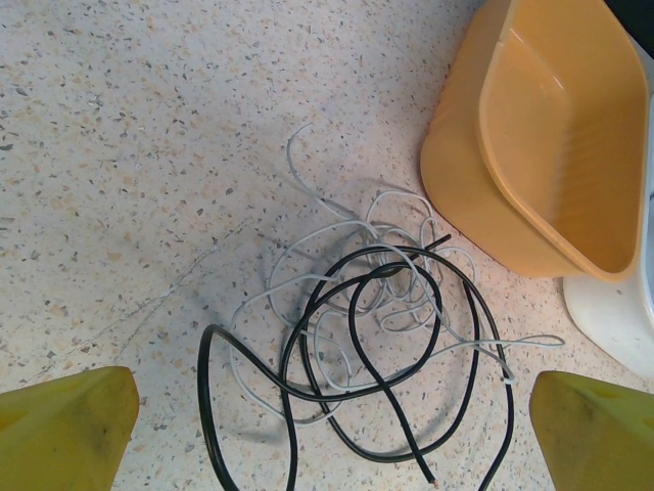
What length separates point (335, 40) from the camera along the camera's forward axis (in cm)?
25.9

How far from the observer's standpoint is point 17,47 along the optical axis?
0.168 metres

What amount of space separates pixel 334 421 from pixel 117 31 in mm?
220

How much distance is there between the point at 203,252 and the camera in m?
0.189

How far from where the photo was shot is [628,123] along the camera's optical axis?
327mm

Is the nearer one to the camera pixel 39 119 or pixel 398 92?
pixel 39 119

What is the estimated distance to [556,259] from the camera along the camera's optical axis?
0.790 ft

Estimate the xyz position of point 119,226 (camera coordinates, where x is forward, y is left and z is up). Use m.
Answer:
(0.173, 0.091, 0.008)

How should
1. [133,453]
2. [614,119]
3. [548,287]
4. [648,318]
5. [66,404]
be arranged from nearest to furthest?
[66,404], [133,453], [648,318], [548,287], [614,119]

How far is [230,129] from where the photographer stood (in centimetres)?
20.9

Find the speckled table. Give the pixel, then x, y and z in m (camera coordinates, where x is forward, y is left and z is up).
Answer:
(124, 153), at (0.180, 0.093, 0.042)

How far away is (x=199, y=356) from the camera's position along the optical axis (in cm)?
17.2

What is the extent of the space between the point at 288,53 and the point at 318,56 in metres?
0.021

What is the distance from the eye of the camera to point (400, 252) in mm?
214

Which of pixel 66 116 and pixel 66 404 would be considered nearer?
pixel 66 404

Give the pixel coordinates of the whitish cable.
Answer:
(306, 236)

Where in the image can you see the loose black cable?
(353,308)

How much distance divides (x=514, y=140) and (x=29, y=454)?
1.173ft

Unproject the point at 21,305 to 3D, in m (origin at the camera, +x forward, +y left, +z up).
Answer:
(0.151, 0.117, -0.023)

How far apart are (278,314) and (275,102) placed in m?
0.119
